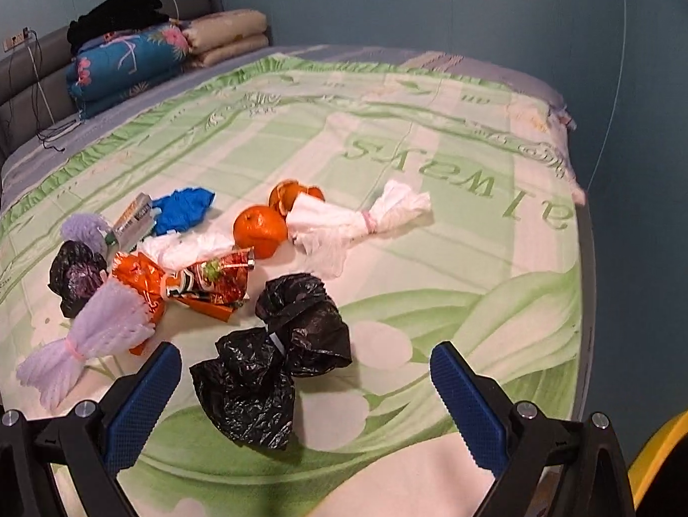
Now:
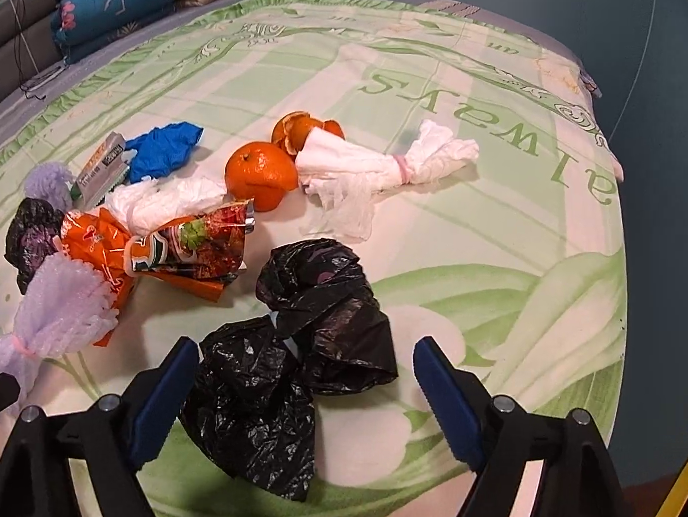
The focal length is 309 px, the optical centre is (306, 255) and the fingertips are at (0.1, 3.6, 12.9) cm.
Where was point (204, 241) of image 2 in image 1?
[219, 275]
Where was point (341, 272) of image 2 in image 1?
[311, 292]
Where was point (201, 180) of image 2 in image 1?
[215, 235]
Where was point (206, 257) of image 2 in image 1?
[220, 288]
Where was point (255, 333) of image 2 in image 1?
[254, 336]
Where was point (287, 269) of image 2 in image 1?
[276, 293]
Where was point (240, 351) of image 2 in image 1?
[243, 346]
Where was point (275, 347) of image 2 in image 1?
[267, 344]
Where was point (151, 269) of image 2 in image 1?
[180, 295]
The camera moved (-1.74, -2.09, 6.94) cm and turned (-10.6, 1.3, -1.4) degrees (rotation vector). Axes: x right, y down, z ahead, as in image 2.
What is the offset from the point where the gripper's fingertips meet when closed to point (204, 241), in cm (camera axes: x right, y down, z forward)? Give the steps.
Match in image 1: (219, 275)
Lens distortion: too large to triangulate
Depth by eye ~ 15.6 cm
Right of the camera ~ -5.4 cm
Down from the camera ~ -0.8 cm
From the fingertips = (right, down, depth) - fingertips = (-5.4, -0.8, 15.6) - (0.1, 3.6, 12.9) = (-5.5, -4.4, 2.7) cm
Would closing now pinch that exact spot? no
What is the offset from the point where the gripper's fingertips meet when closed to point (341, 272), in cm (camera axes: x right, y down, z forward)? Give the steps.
Match in image 1: (311, 292)
Lens distortion: small
Corrected for the turn = (311, 292) rotated by (10.6, -1.3, 1.4) degrees = (304, 235)
Shift in x = 304 - 341 = -37 px
Pixels from centre = 304 - 306 = -2 px
Depth = (focal length * move right - pixels from centre * move ahead) / shift = (309 * (-1.74) - (-2) * 6.94) / (-37) = (-537.66 - (-13.88)) / (-37) = -523.78 / (-37) = 14.2 cm
Right of the camera = (x - centre x) * depth / focal length = (341 - 306) * 14.2 / 309 = 1.6 cm
Down from the camera = (y - centre y) * depth / focal length = (272 - 255) * 14.2 / 309 = 0.8 cm
From the fingertips = (right, down, depth) - fingertips = (1.6, 0.8, 14.2) - (0.1, 3.6, 12.9) = (1.5, -2.8, 1.3) cm
Would closing now pinch that exact spot? no
